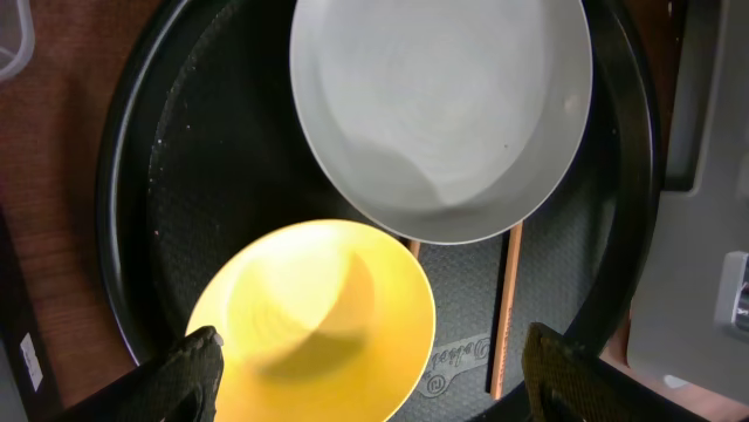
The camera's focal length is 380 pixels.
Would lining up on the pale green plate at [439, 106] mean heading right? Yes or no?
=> yes
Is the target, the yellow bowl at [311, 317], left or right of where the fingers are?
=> left
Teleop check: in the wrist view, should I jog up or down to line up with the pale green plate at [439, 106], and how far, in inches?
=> 1.1 up
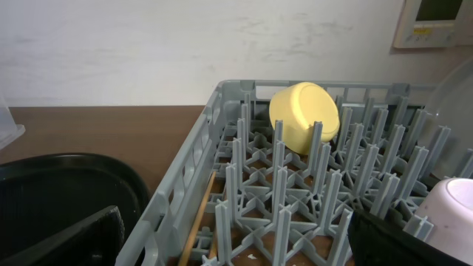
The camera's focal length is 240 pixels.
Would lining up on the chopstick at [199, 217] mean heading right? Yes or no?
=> no
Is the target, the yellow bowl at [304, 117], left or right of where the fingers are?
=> right
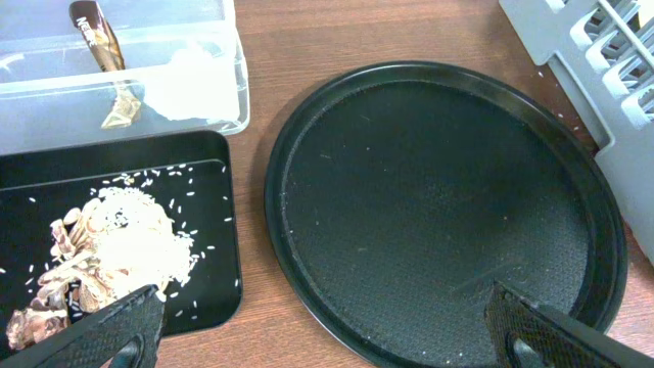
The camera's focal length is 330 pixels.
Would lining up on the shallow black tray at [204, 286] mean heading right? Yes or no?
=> no
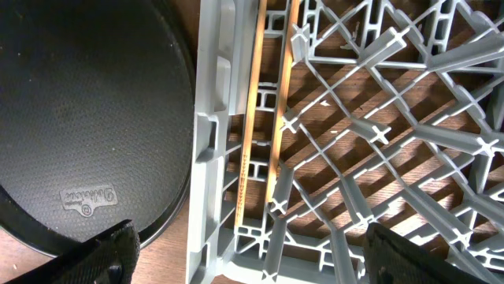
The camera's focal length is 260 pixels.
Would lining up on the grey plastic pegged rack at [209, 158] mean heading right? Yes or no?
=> no
